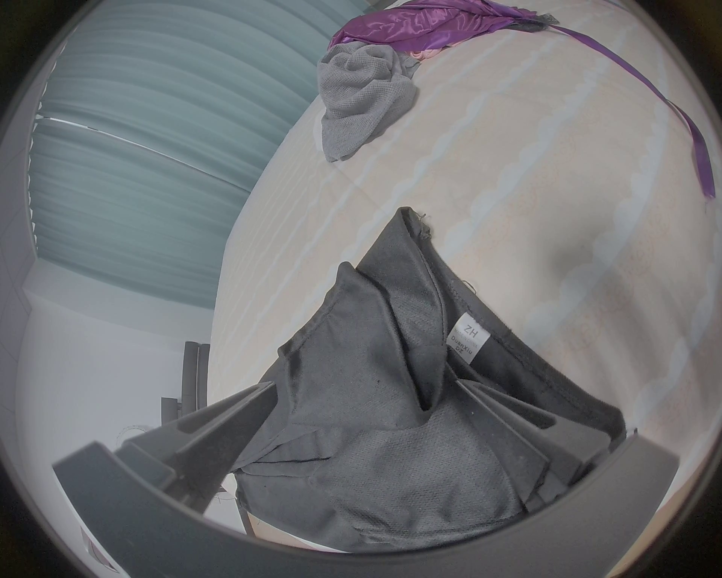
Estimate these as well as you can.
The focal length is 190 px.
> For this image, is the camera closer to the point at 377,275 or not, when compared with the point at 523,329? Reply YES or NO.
NO.
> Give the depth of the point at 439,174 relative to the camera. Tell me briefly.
The distance from the camera to the point at 439,174 is 14.6 cm.
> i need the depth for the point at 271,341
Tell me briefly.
From the lens, the point at 271,341 is about 28.2 cm away.
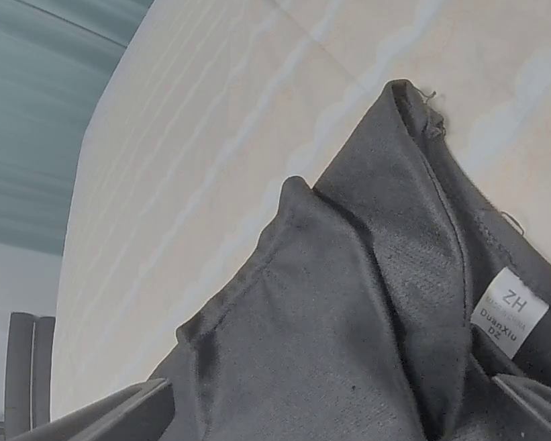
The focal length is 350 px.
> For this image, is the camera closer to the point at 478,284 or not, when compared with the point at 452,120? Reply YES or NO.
YES.
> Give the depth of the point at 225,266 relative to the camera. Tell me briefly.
The distance from the camera to the point at 225,266 is 24.1 cm.
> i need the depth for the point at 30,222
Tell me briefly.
From the lens, the point at 30,222 is about 202.7 cm away.
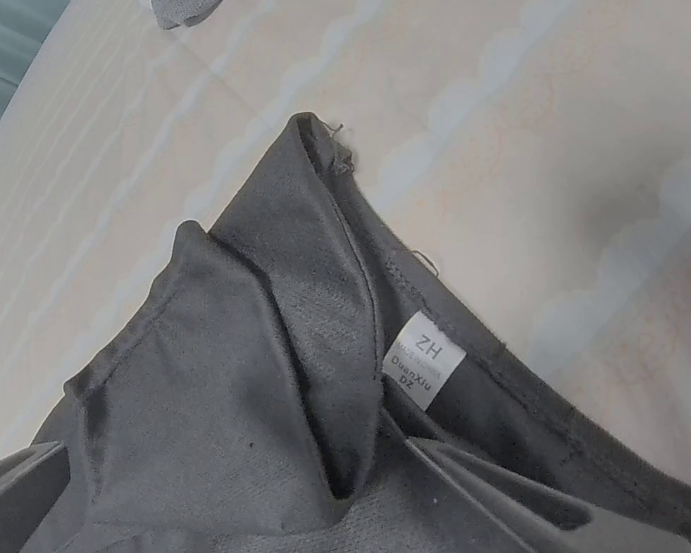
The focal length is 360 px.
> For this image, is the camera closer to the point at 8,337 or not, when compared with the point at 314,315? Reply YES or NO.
NO.
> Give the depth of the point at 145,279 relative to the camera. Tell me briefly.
The distance from the camera to the point at 145,279 is 19.1 cm.
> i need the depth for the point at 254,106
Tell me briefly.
From the lens, the point at 254,106 is about 18.2 cm away.
